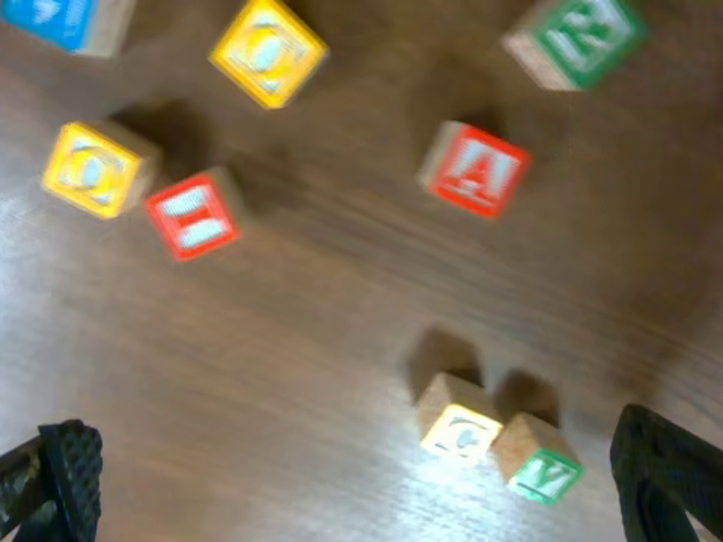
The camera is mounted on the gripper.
How wide should I open the fingers to get around the yellow block at (94, 166)? Tell me briefly. -> I'd say 33 mm.
I want to know how far the yellow block at (94, 166) is from the camera. Tell me briefly. -> It's 198 mm away.
